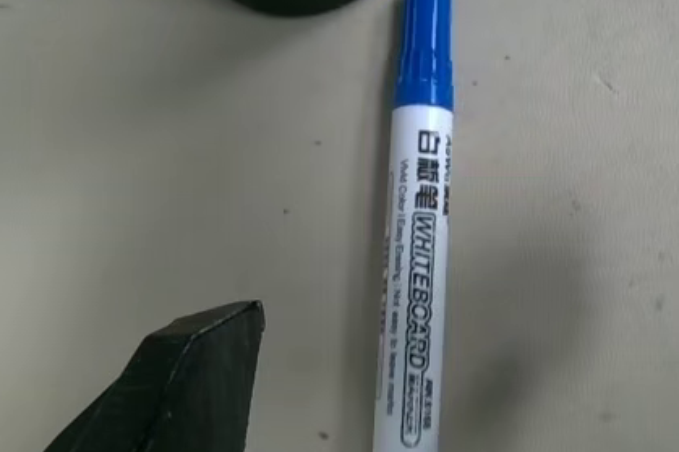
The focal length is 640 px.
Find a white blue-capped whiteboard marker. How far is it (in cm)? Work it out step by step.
Position in the image: (417, 264)
Endpoints: (388, 266), (446, 269)
Apparent span = sqrt((446 - 388)^2 + (269 - 266)^2) = 58 px
Physical span ≈ 1.2 cm
Depth = focal length * physical span / apparent span = 640 * 1.2 / 58 = 13.2 cm
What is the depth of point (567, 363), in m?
0.13
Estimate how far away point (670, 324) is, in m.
0.13
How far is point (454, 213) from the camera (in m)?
0.14
